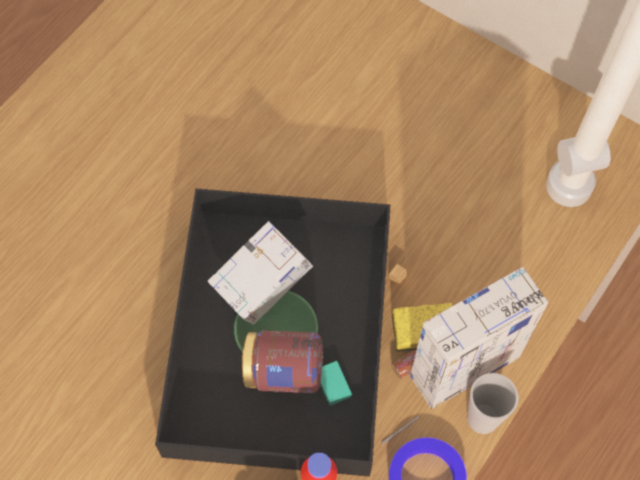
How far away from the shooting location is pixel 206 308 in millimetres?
1650

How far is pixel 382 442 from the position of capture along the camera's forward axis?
61.52 inches

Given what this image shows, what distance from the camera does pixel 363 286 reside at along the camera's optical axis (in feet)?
5.47

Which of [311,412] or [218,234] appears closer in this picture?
[311,412]

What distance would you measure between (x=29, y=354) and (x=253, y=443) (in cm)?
36.5

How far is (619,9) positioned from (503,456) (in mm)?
1094

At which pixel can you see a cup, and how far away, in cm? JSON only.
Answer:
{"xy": [491, 402], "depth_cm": 157.3}

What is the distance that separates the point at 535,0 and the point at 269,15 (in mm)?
463

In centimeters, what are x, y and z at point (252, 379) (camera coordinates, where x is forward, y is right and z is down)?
(150.5, -9.4, 19.4)

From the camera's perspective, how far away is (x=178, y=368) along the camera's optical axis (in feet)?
5.28

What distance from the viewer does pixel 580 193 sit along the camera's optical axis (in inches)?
66.97

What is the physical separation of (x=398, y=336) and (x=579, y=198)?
0.37 metres

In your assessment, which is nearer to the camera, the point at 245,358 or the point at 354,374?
the point at 245,358

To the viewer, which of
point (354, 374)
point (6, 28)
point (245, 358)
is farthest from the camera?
point (6, 28)

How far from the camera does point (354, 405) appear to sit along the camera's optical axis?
158.6 centimetres

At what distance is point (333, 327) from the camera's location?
1638 mm

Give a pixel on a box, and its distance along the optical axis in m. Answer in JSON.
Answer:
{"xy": [476, 337], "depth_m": 1.396}

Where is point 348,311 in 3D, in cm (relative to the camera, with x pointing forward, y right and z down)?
(164.9, 4.3, 10.9)

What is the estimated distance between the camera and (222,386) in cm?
159.8
